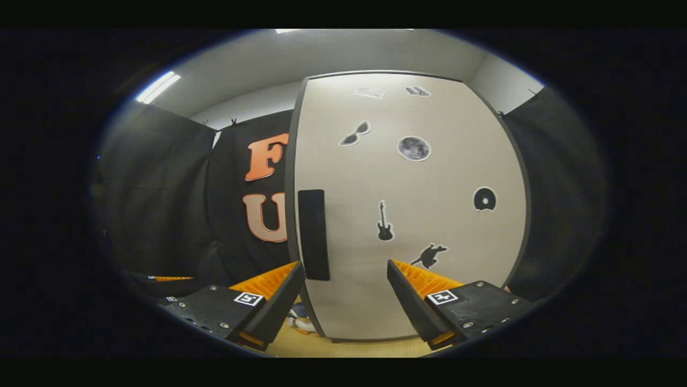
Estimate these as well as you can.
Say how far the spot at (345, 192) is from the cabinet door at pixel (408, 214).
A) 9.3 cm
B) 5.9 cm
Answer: A) 9.3 cm
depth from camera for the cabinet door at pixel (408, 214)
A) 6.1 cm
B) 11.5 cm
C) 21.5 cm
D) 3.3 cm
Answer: C) 21.5 cm
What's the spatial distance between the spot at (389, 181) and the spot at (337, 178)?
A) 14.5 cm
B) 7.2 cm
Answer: B) 7.2 cm
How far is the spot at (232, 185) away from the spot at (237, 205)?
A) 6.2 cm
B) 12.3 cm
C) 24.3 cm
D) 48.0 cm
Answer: B) 12.3 cm
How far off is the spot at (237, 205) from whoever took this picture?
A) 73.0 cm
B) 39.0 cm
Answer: A) 73.0 cm
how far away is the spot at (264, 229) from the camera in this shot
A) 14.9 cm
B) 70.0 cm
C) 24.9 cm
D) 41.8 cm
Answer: B) 70.0 cm
